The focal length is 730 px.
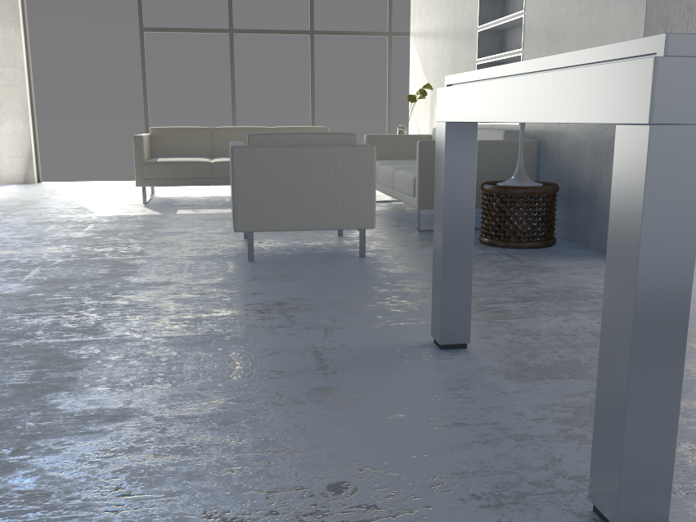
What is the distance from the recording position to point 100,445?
1643 millimetres

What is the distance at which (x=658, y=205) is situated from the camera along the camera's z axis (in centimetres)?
117

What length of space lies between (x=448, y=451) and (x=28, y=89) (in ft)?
26.4

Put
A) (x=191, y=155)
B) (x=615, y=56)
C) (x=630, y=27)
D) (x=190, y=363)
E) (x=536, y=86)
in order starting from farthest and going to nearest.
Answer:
(x=191, y=155) → (x=630, y=27) → (x=190, y=363) → (x=536, y=86) → (x=615, y=56)

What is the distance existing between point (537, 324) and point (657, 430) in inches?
54.3

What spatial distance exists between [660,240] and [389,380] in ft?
3.36

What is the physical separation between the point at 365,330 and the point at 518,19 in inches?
137

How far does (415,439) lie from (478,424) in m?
0.18

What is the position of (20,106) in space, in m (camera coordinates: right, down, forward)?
(-3.71, -1.74, 8.24)

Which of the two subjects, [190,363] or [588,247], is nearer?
[190,363]

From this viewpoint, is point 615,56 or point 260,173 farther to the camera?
point 260,173

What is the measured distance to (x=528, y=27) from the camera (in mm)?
4911

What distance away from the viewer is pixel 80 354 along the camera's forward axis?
7.49 feet

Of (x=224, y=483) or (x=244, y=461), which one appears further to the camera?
(x=244, y=461)

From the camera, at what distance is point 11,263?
3.75 meters

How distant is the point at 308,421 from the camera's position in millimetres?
1771

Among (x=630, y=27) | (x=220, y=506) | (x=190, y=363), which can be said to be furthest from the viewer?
(x=630, y=27)

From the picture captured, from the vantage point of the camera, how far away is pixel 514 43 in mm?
5703

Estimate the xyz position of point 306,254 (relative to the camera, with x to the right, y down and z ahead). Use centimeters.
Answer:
(-23, -3, 397)

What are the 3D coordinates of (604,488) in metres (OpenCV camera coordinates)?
(0.46, 0.41, 1.30)

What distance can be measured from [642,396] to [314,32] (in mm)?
8171

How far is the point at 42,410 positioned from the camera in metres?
1.84

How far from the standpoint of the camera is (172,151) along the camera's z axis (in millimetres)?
6885
